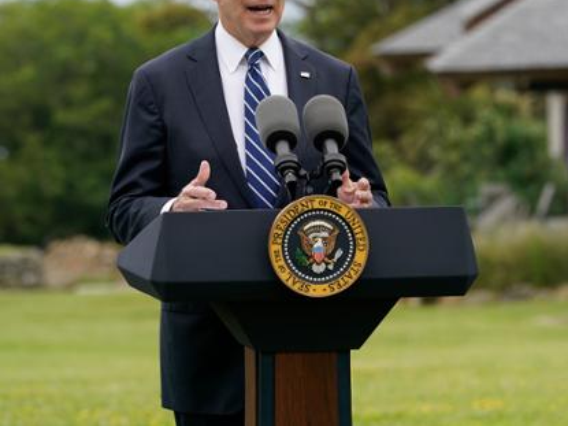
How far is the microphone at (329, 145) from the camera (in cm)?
692.2
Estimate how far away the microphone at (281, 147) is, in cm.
684.3
